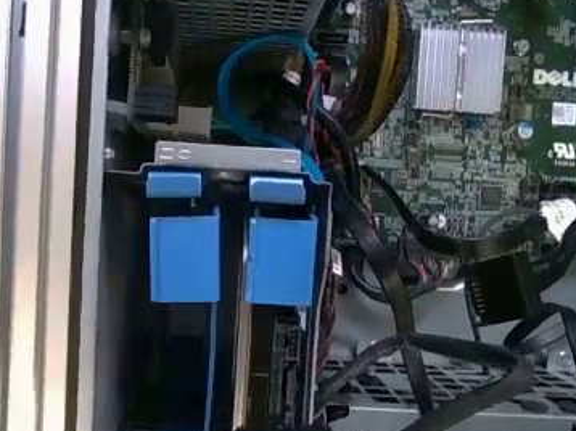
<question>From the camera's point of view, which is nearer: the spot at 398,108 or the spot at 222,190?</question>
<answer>From the camera's viewpoint, the closer of the spot at 398,108 and the spot at 222,190 is the spot at 222,190.</answer>
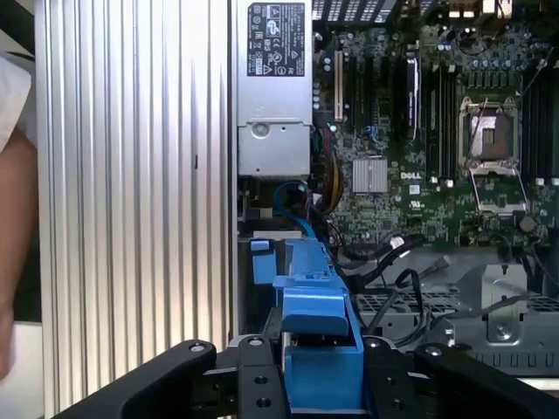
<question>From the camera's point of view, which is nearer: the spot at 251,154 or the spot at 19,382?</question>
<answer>From the camera's viewpoint, the closer of the spot at 251,154 and the spot at 19,382 is the spot at 251,154.</answer>
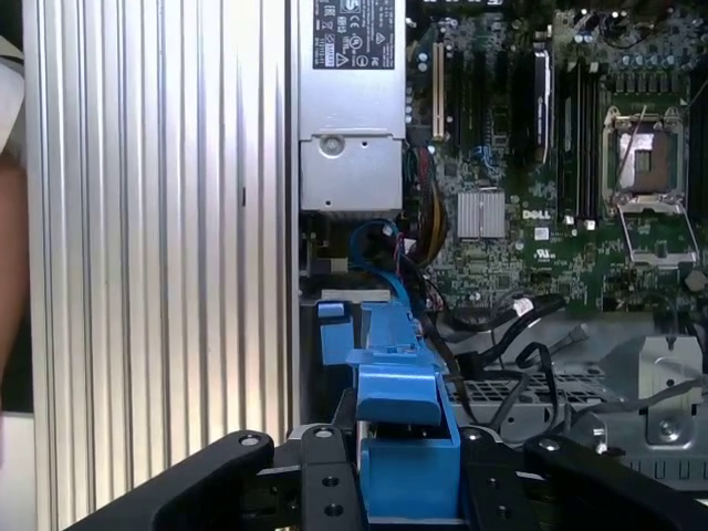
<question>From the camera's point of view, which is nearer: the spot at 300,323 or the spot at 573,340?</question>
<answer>From the camera's viewpoint, the closer of the spot at 300,323 and the spot at 573,340 is the spot at 300,323.</answer>
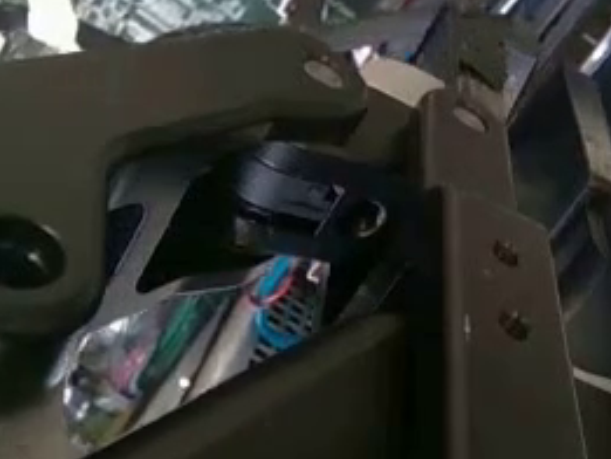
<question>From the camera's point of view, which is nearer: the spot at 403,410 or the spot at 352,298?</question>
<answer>From the camera's viewpoint, the closer of the spot at 403,410 and the spot at 352,298 is the spot at 403,410.</answer>
